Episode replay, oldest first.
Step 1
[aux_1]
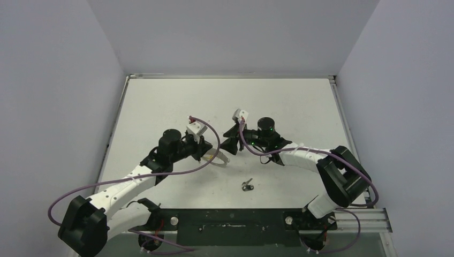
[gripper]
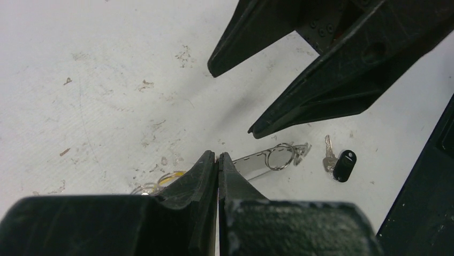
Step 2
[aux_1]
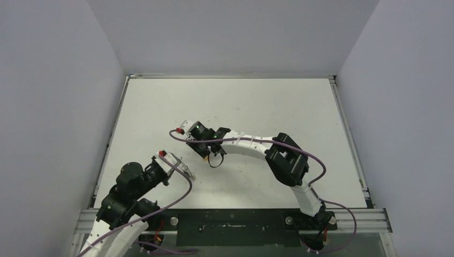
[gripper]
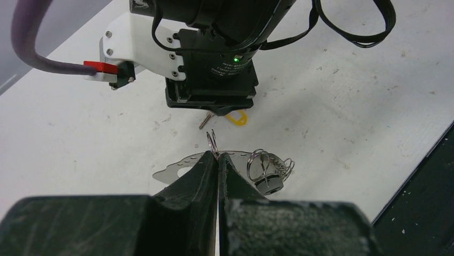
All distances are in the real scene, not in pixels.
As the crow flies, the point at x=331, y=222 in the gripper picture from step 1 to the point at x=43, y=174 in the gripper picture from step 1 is 0.31 m.
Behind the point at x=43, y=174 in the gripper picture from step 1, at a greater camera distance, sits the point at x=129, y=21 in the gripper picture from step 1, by 0.08 m.
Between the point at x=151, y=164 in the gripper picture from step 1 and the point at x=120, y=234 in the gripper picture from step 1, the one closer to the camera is the point at x=120, y=234 in the gripper picture from step 1.
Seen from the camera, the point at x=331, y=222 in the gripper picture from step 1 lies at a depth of 0.03 m.
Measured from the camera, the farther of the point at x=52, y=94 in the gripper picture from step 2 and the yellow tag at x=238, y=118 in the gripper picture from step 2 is the point at x=52, y=94 in the gripper picture from step 2.
